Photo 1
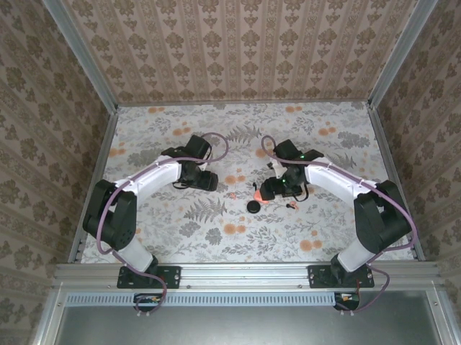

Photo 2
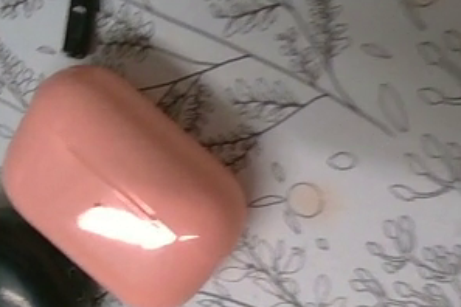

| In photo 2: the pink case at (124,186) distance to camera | 13.7 centimeters |
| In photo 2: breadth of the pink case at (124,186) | 5.7 centimeters |
